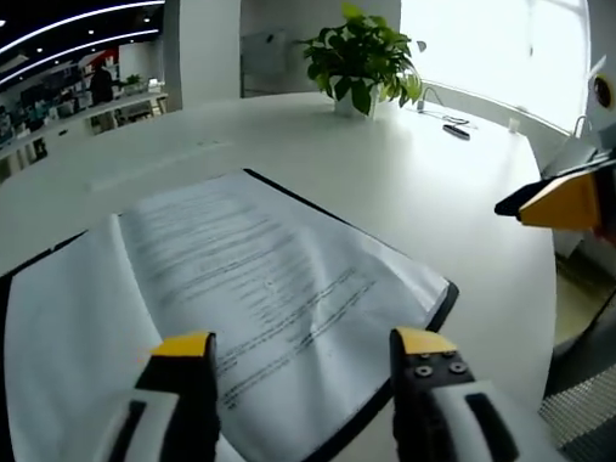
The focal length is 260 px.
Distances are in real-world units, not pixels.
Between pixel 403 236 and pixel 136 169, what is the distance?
1.423 feet

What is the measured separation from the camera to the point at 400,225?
0.866 ft

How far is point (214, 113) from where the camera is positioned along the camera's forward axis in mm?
745

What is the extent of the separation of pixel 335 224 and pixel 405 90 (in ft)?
2.23

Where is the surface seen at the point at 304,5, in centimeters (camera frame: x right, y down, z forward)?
(-2.9, -263.6, 214.0)

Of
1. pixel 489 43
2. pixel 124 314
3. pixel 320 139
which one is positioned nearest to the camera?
pixel 124 314

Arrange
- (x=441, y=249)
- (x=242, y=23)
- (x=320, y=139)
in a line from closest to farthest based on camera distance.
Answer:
(x=441, y=249), (x=320, y=139), (x=242, y=23)

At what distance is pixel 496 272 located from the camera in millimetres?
204

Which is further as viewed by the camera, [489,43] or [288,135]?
[489,43]

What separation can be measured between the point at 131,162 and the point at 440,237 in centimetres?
52.7

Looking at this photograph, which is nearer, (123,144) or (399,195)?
(399,195)

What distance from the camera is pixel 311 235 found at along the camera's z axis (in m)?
0.23

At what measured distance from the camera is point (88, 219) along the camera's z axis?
0.25 m

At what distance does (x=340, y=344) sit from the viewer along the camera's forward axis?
14.1 cm

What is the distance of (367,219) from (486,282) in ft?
0.47

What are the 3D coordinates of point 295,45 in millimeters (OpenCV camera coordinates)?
(-138, -2218, 2490)

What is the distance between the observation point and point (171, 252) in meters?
0.20

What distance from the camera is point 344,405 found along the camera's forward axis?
0.11 m

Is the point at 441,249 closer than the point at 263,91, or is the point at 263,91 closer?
the point at 441,249

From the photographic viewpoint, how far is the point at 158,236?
211 mm

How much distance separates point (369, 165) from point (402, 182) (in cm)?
6.8

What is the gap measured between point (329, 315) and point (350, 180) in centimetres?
23.1

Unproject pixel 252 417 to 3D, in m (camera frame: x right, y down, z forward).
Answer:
(-0.028, 0.096, 0.103)
